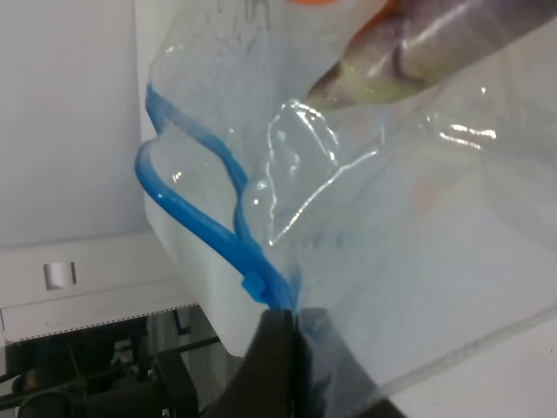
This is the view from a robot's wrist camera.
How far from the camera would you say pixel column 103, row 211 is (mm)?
approximately 869 mm
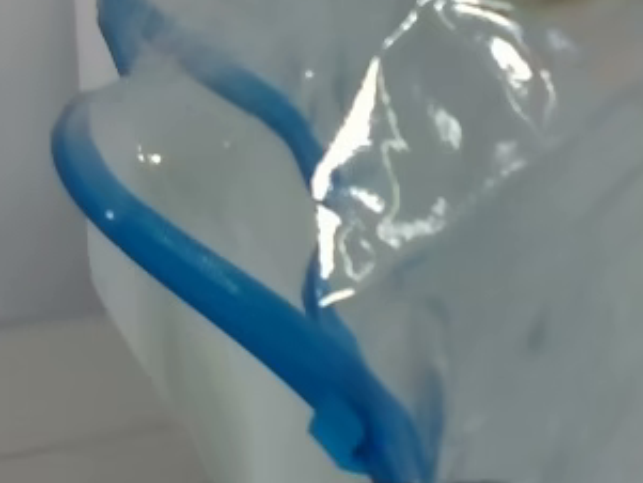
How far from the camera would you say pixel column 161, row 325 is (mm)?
approximately 674 mm
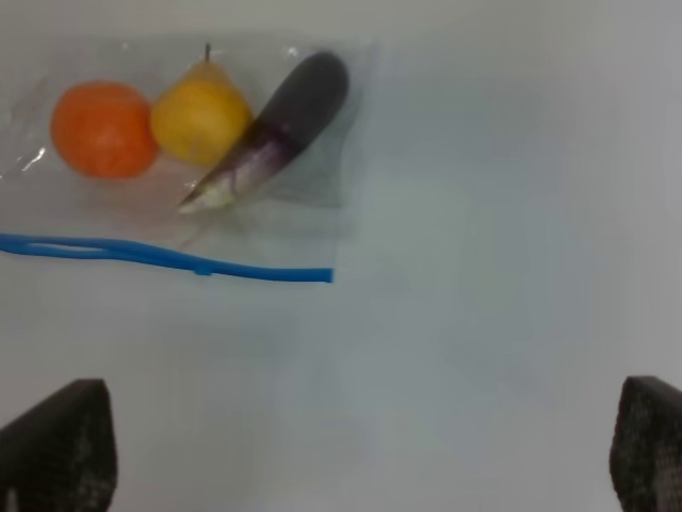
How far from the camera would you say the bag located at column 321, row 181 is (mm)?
approximately 498 mm
